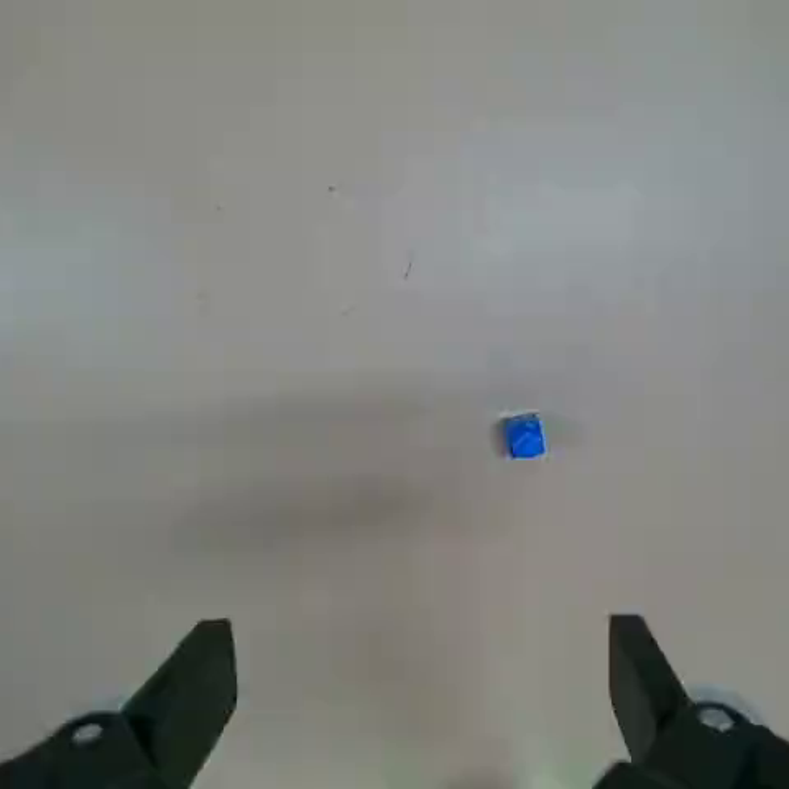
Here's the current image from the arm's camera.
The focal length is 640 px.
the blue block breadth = 3.6 cm
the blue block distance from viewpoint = 57.9 cm
